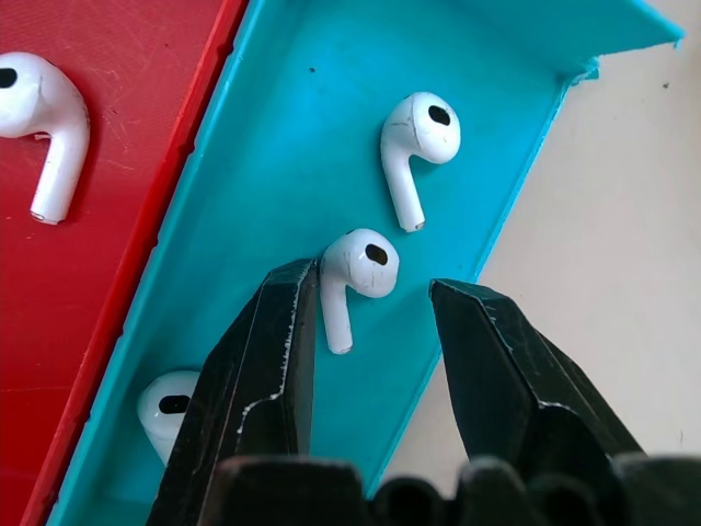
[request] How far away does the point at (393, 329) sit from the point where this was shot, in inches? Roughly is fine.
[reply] It's roughly 5 in from the lens.
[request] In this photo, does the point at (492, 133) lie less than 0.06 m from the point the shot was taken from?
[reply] no
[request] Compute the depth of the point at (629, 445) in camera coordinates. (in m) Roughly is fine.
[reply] Maybe 0.06 m.
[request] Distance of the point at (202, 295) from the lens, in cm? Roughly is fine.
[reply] The camera is 10 cm from the point at (202, 295).
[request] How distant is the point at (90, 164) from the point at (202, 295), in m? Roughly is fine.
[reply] That's roughly 0.03 m.
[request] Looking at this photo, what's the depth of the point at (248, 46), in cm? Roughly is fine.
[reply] The camera is 8 cm from the point at (248, 46).
